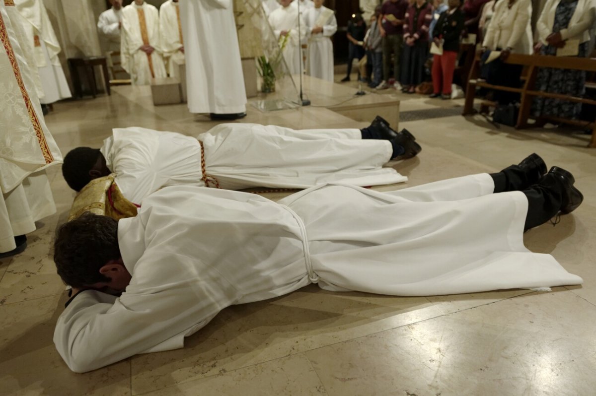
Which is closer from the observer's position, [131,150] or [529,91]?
[131,150]

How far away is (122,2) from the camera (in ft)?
35.9

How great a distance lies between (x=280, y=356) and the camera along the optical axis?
1.79 meters

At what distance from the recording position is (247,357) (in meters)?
1.79

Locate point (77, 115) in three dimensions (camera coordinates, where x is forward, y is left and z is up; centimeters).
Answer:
(647, 311, 116)

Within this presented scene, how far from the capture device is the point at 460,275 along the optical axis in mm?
2066

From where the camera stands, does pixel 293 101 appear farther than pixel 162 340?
Yes

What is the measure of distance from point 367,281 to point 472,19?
7.38m

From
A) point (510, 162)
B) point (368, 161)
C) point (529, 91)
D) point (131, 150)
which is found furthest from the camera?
point (529, 91)

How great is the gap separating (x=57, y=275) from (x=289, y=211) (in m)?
1.38

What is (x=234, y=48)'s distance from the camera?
497 centimetres

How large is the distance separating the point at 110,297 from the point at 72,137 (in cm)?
395

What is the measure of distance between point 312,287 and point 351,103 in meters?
3.72

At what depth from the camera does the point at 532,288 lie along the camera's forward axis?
2072mm

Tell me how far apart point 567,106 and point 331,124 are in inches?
116

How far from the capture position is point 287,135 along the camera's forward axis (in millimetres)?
3449

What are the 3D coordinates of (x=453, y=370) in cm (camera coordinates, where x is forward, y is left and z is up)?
(166, -56, -62)

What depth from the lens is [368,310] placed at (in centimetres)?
201

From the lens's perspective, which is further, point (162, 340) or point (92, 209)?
point (92, 209)

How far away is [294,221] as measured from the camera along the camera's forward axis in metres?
1.98

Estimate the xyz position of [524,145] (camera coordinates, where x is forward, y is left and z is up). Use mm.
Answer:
(4973, -2454, 573)

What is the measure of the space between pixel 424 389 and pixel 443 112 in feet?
19.6

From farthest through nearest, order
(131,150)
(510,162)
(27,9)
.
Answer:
(27,9) > (510,162) > (131,150)
